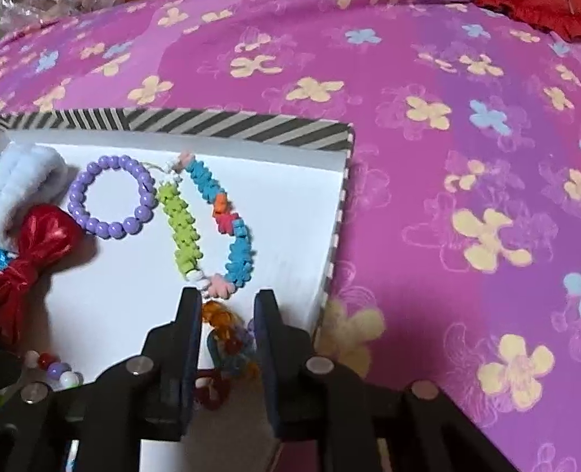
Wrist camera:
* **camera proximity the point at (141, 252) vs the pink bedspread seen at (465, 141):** the point at (141, 252)
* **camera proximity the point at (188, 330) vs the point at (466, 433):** the point at (466, 433)
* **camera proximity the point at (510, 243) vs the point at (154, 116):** the point at (510, 243)
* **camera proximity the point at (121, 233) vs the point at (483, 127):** the point at (121, 233)
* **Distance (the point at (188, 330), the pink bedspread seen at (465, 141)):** 21 cm
